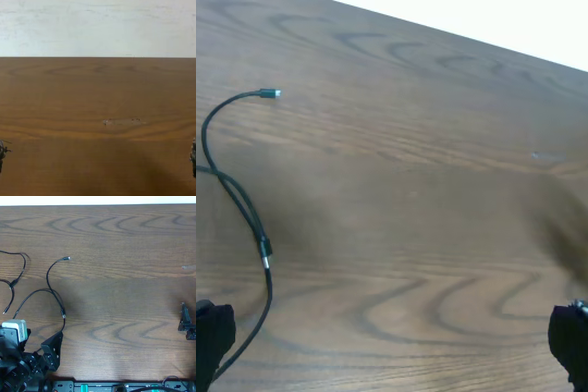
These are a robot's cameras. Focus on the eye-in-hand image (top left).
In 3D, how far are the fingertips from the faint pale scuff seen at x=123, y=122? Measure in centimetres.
about 27.1 centimetres
